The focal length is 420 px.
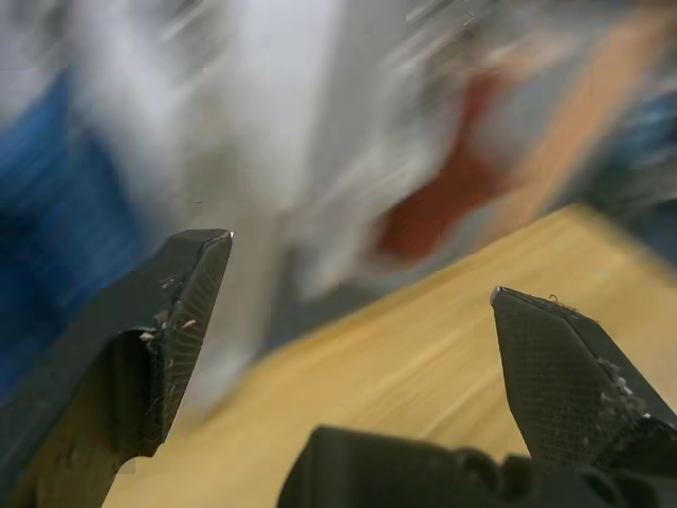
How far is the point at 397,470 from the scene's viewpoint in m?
0.050

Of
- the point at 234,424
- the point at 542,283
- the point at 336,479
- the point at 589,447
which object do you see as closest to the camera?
the point at 336,479

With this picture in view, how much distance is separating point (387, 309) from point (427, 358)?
55 mm

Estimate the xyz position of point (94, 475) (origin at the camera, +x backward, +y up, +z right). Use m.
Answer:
(-0.060, -0.033, -0.036)

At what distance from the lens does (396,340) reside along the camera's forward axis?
1.070 feet

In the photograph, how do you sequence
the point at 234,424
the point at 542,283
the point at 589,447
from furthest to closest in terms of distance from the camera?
the point at 542,283
the point at 234,424
the point at 589,447

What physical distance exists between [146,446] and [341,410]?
8.87 inches

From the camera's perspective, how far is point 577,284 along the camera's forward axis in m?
0.393

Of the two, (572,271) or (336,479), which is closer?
(336,479)

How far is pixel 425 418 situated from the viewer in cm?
27.8

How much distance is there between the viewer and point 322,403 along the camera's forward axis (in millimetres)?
281

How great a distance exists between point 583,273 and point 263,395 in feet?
1.071

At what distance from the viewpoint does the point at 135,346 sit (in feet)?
0.201

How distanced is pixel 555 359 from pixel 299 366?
0.241 m

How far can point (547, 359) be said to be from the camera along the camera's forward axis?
8.2 cm

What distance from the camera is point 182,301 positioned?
68 mm

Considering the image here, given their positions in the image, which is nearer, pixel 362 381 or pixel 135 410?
pixel 135 410

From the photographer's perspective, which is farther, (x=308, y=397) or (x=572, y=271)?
(x=572, y=271)

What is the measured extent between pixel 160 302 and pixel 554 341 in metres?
0.072

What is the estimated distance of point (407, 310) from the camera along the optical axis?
1.152 ft

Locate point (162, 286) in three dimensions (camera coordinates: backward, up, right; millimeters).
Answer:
(-69, -6, -29)

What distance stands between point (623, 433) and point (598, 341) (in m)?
0.016

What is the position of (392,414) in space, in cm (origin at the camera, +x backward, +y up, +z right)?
(-28.0, -10.8, 3.7)
